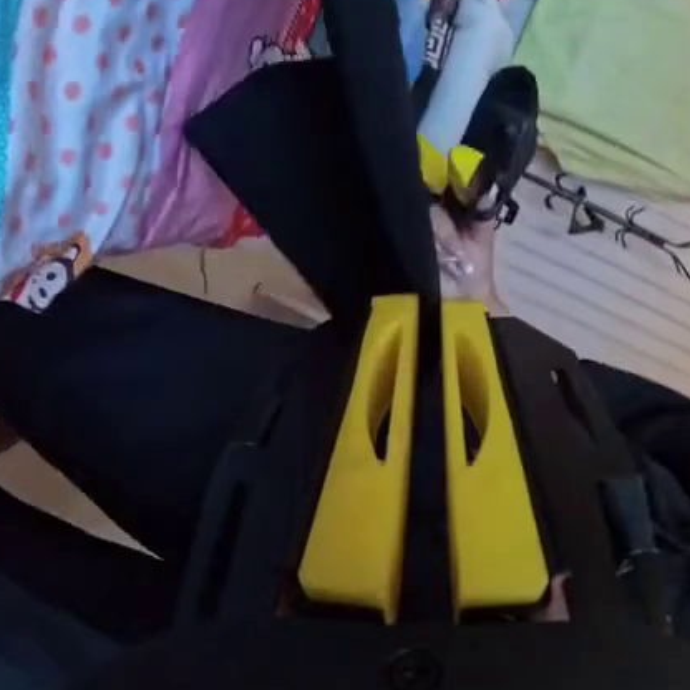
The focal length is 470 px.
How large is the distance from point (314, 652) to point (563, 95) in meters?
1.97

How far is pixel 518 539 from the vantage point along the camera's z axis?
0.07m

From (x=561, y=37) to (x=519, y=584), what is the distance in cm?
200.6

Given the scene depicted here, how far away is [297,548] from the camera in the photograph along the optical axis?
0.234 feet

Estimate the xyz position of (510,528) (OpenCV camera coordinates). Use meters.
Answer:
(0.025, 0.030, 0.069)

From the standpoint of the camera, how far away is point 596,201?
72.04 inches

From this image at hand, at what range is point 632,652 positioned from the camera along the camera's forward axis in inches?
1.74

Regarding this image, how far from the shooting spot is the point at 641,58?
1392 mm

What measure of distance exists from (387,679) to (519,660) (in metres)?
0.02

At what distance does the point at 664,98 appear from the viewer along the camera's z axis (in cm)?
142.9

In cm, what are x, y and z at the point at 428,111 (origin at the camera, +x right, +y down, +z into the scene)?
(10.0, -30.2, 55.5)

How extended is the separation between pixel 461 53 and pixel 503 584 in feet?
2.07

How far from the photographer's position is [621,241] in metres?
1.88

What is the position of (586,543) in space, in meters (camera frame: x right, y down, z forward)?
(0.036, 0.032, 0.063)

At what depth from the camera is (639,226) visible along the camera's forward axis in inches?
70.93

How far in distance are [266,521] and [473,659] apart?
0.129ft

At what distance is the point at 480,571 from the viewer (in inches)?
2.53
